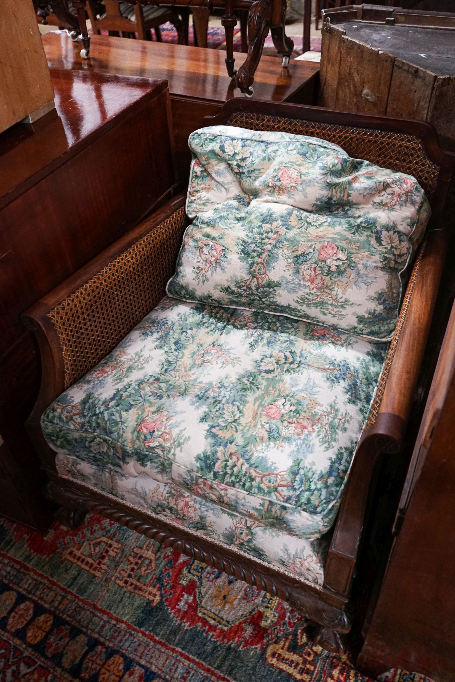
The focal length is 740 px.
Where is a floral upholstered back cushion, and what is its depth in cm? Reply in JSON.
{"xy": [298, 230], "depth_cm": 153.4}
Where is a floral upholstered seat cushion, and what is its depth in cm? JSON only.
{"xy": [227, 413], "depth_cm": 142.4}
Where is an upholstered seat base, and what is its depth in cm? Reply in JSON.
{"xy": [203, 518], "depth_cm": 142.6}
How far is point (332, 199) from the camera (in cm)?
152.9
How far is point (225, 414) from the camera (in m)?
1.42
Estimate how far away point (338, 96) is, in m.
1.94
